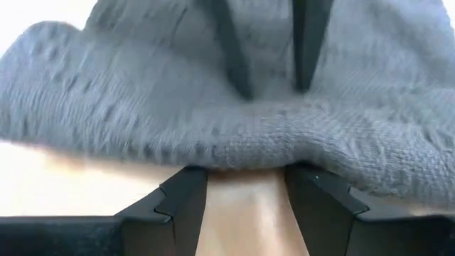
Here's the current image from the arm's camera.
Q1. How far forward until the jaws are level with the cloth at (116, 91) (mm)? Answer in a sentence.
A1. Along where the gripper points, the separation between its tips and the cloth at (116, 91) is 18 mm.

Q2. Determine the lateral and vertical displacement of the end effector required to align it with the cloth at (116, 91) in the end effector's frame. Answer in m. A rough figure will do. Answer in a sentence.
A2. The gripper should go 0.07 m to the left and 0.03 m up.

